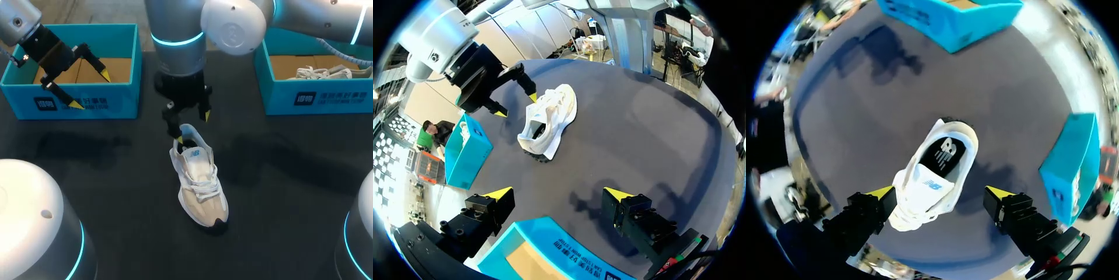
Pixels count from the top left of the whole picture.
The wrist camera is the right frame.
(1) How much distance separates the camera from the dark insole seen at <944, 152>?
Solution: approx. 0.229 metres
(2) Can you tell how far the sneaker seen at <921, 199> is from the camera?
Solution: approx. 0.174 metres
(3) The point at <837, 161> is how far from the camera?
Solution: approx. 0.265 metres
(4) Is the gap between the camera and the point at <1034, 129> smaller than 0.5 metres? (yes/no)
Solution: yes
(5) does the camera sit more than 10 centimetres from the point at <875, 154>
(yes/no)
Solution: yes
